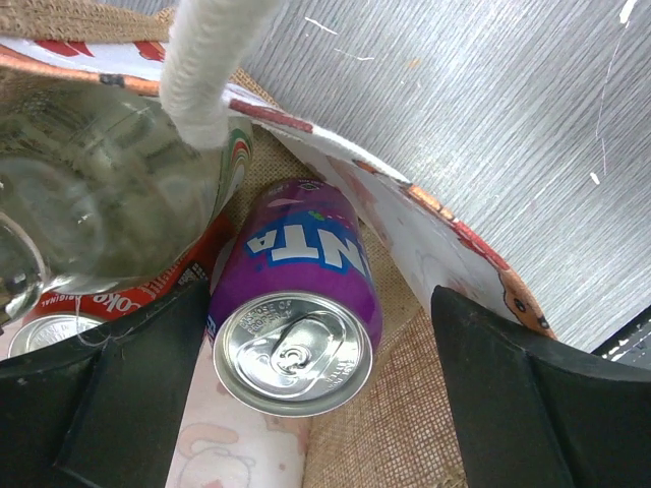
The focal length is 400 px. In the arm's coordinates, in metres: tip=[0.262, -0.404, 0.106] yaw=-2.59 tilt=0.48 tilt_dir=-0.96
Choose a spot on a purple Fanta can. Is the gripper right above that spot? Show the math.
Purple Fanta can: at (295, 315)
Going straight down, the gripper lands at: (319, 290)
Gap right in the picture ≈ -0.006 m
Gap up in the picture ≈ 0.006 m, after correcting for the viewing angle (in raw pixels, the point is below the landing spot)
Picture right, in the arm's axes = (cos(yaw), sin(yaw)) = (cos(-2.59), sin(-2.59)) = (-0.852, -0.524)
Picture up, in the arm's axes = (-sin(yaw), cos(yaw)) = (0.524, -0.852)
Move = gap right × picture right + gap up × picture up = -0.006 × (-0.852, -0.524) + 0.006 × (0.524, -0.852) = (0.008, -0.002) m
Target = tip + move = (0.262, -0.404) + (0.008, -0.002) = (0.270, -0.406) m
Length of the move = √(0.008² + (-0.002)²) = 0.008 m
Lined up (within 0.02 m)? 0.008 < 0.02, so yes
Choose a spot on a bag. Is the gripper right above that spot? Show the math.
Bag: at (392, 437)
Going straight down, the gripper lands at: (319, 290)
Gap right in the picture ≈ 0.033 m
Gap up in the picture ≈ -0.076 m
Picture right, in the arm's axes = (cos(yaw), sin(yaw)) = (cos(-2.59), sin(-2.59)) = (-0.852, -0.524)
Picture up, in the arm's axes = (-sin(yaw), cos(yaw)) = (0.524, -0.852)
Move = gap right × picture right + gap up × picture up = 0.033 × (-0.852, -0.524) + (-0.076) × (0.524, -0.852) = (-0.068, 0.047) m
Target = tip + move = (0.262, -0.404) + (-0.068, 0.047) = (0.194, -0.357) m
Length of the move = √((-0.068)² + 0.047²) = 0.083 m
Lined up (within 0.02 m)? 0.083 ≥ 0.02, so no
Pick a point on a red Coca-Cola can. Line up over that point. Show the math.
Red Coca-Cola can: at (59, 315)
Going straight down, the gripper lands at: (319, 290)
Gap right in the picture ≈ -0.087 m
Gap up in the picture ≈ -0.002 m
Picture right, in the arm's axes = (cos(yaw), sin(yaw)) = (cos(-2.59), sin(-2.59)) = (-0.852, -0.524)
Picture up, in the arm's axes = (-sin(yaw), cos(yaw)) = (0.524, -0.852)
Move = gap right × picture right + gap up × picture up = -0.087 × (-0.852, -0.524) + (-0.002) × (0.524, -0.852) = (0.073, 0.047) m
Target = tip + move = (0.262, -0.404) + (0.073, 0.047) = (0.335, -0.357) m
Length of the move = √(0.073² + 0.047²) = 0.087 m
Lined up to begin with (within 0.02 m)? 0.087 ≥ 0.02, so no
